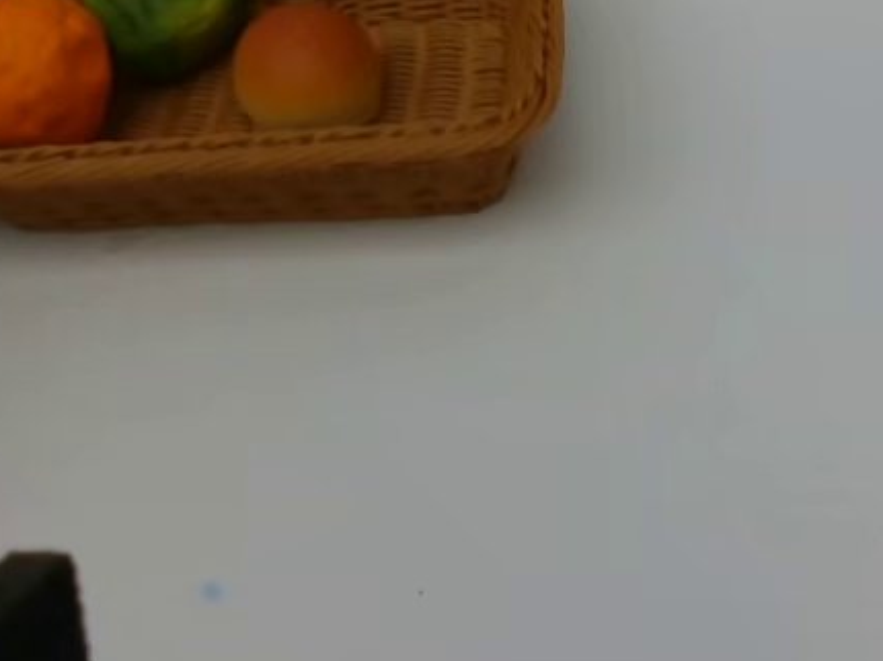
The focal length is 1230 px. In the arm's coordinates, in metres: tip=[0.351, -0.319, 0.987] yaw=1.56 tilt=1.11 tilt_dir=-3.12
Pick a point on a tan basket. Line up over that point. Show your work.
Tan basket: pixel (473, 169)
Spot straight below the gripper: below the picture
Offset right in the picture: about -0.032 m
Offset up in the picture: about 0.322 m
Picture right, in the arm's axes = (cos(yaw), sin(yaw)) = (cos(1.56), sin(1.56)) = (0.011, 1.000)
Picture up, in the arm's axes = (-sin(yaw), cos(yaw)) = (-1.000, 0.011)
Move = offset right * picture right + offset up * picture up = -0.032 * (0.011, 1.000) + 0.322 * (-1.000, 0.011) = (-0.322, -0.028) m
New position = tip + move = (0.351, -0.319) + (-0.322, -0.028) = (0.029, -0.347) m
Distance to move = sqrt((-0.322)^2 + (-0.028)^2) = 0.323 m
Already lined up (within 0.02 m)? 0.323 >= 0.02, so no
